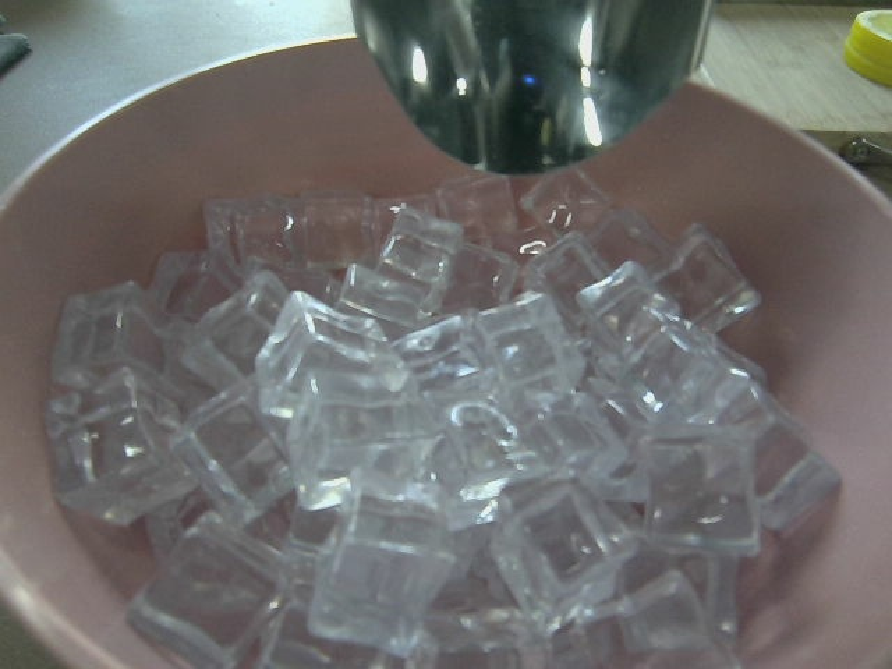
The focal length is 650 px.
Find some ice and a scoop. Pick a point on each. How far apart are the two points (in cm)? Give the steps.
Ice: pixel (212, 613), depth ≈ 11.8 cm
Scoop: pixel (521, 87), depth ≈ 14.8 cm
Gap in the image plane ≈ 12.3 cm
Depth gap = 14.8 - 11.8 = 3.0 cm
Distance = sqrt(gap in the image plane^2 + depth gap^2) = sqrt(12.3^2 + 3.0^2) = 12.7 cm
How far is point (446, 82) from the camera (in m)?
0.149
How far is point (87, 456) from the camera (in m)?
0.156
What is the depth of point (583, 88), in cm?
15.0
